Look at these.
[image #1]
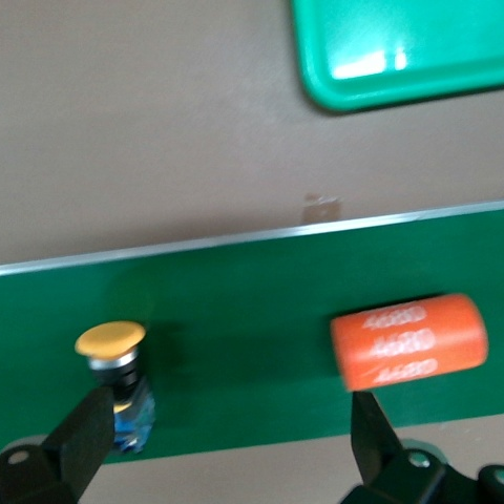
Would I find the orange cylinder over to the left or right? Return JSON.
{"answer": "right"}

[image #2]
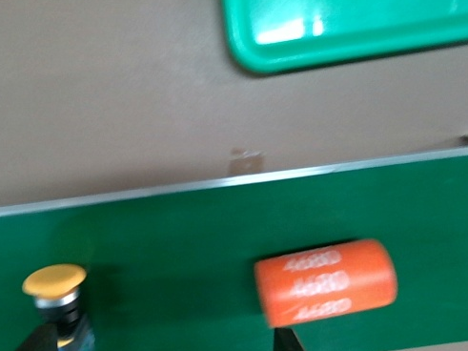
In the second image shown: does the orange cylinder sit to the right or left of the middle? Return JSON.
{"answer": "right"}

